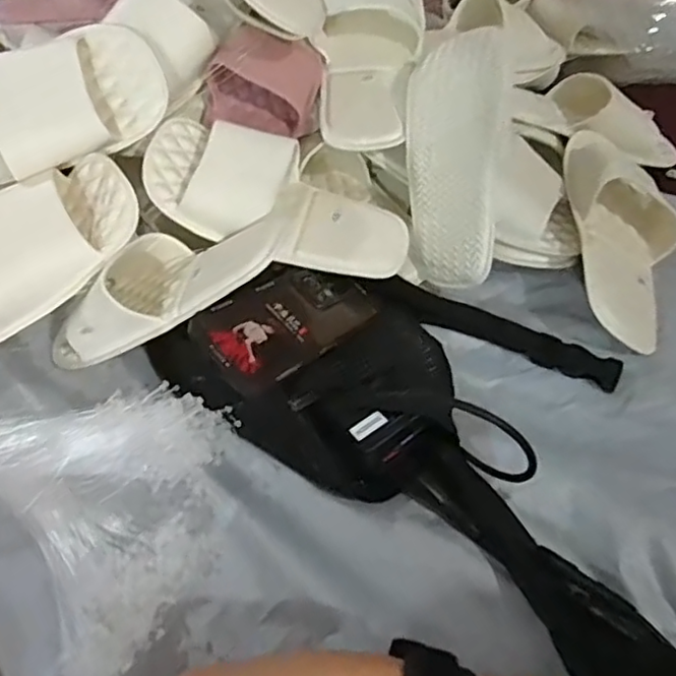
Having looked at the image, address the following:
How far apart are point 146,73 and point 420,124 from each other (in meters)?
0.24

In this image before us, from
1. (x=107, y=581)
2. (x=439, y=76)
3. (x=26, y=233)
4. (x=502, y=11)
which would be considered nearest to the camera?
(x=107, y=581)

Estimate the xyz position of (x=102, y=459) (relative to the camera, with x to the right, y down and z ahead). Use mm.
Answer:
(-168, 83, 464)

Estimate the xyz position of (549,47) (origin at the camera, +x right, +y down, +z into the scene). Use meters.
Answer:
(0.233, -0.324, 0.698)

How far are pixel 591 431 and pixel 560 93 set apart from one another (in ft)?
1.26

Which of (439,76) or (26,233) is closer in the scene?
(26,233)

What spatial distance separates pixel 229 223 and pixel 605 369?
314mm

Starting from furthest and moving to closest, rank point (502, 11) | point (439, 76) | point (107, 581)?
point (502, 11), point (439, 76), point (107, 581)

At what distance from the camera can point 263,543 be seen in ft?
1.48

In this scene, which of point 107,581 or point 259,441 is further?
point 259,441

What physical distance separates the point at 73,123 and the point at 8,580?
0.34 m

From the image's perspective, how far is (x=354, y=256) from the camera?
55.3 cm

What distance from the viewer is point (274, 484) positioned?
0.48 metres

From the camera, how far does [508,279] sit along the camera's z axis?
596 millimetres

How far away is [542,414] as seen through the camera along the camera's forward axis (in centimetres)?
50.6

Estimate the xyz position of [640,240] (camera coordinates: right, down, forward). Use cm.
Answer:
(27.0, -9.2, 60.0)

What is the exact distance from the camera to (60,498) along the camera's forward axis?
0.45 m

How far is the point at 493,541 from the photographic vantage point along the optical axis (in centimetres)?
44.8

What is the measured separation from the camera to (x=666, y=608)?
43.2cm

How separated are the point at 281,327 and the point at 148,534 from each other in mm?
166

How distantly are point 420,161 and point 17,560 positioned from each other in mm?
435

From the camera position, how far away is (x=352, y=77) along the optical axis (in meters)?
0.63

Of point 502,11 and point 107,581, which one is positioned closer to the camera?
point 107,581
